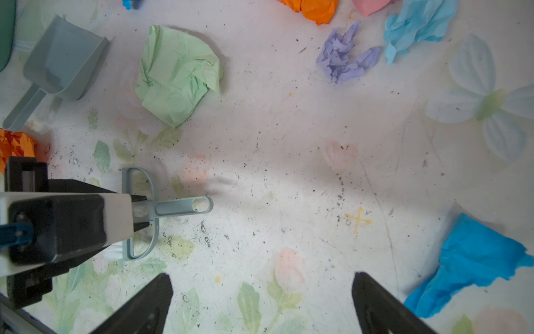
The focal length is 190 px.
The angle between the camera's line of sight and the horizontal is 76°.
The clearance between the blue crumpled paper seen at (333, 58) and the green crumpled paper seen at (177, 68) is 4 inches.
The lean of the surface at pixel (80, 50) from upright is 90°.
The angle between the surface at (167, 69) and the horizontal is 5°.
